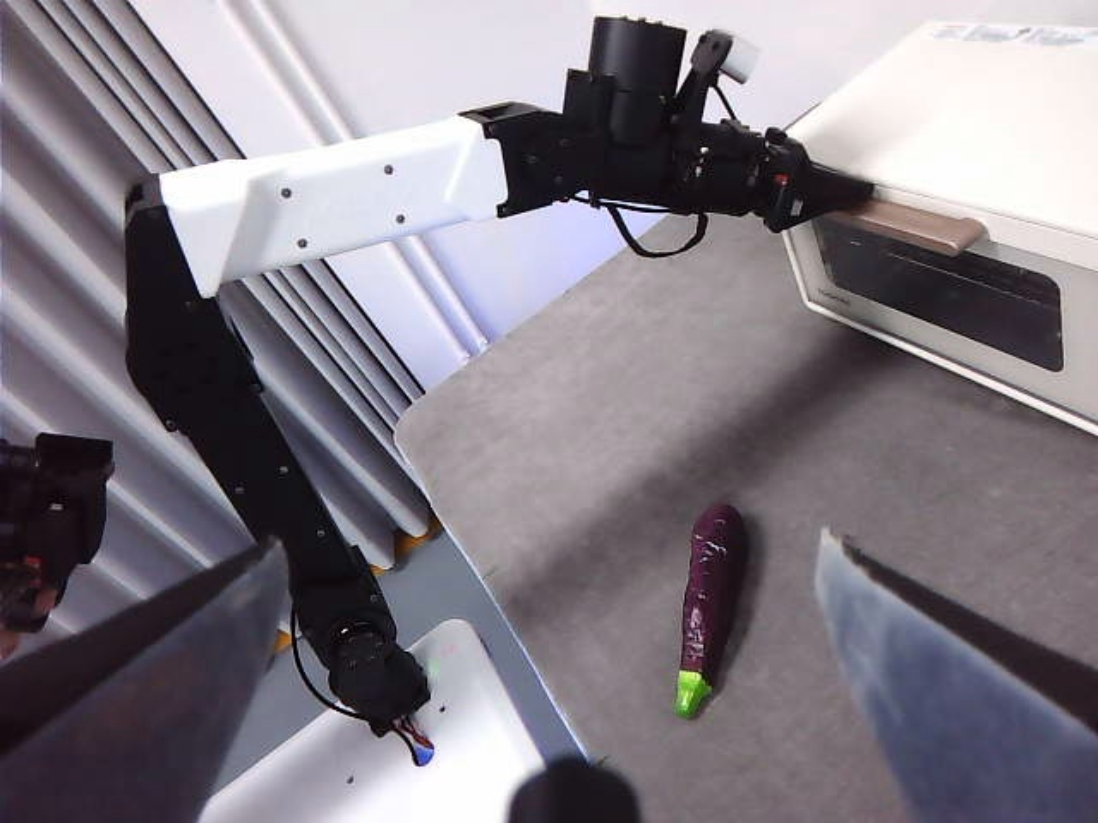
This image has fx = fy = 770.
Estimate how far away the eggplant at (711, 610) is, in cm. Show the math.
Actual size ≈ 4.1 cm
Edge pixels: (683, 607), (736, 614)
Size in the image = √((736 − 683)² + (614 − 607)²) = 53 px
Distance from the camera = focal length × actual size / size in the image = 770 × 4.1 / 53 = 59.6 cm
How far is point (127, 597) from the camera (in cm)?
165.7
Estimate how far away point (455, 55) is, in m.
1.39
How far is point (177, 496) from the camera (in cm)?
159.5
